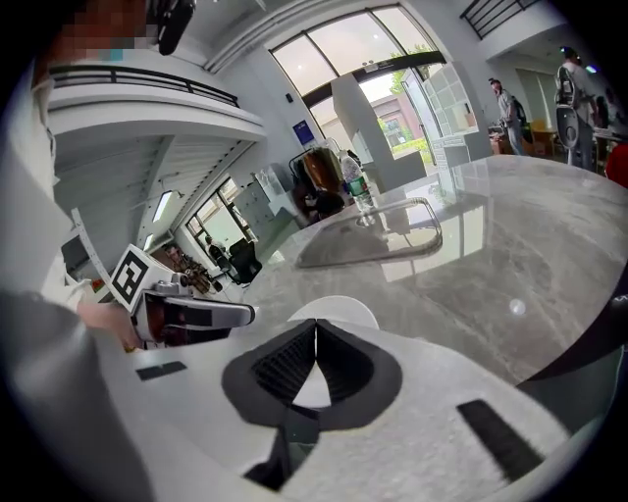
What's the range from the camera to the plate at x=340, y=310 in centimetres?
20.7
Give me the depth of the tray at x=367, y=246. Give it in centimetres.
32.5
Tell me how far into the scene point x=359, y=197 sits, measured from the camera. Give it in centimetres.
50.3
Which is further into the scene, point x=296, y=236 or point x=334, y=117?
point x=334, y=117
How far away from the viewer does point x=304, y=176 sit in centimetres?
270.5
